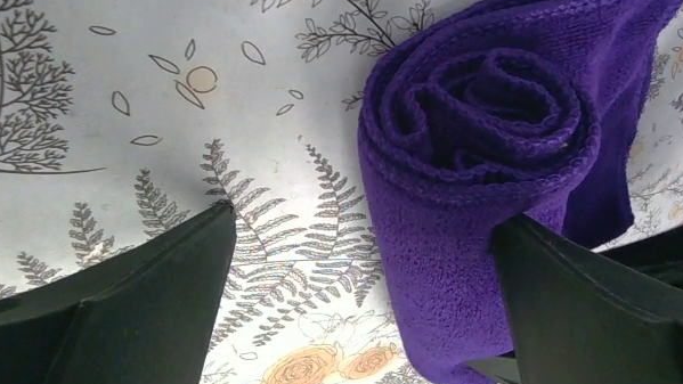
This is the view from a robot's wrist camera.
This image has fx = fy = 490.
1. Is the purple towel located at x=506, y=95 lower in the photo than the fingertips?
No.
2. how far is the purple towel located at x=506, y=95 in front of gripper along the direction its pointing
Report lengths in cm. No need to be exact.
Looking down the gripper's axis, the fingertips are behind the purple towel located at x=506, y=95 by 2 cm.
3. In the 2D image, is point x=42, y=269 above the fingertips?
No.
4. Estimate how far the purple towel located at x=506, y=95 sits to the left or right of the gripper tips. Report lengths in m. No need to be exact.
The lateral offset of the purple towel located at x=506, y=95 from the gripper fingertips is 0.04 m to the right.
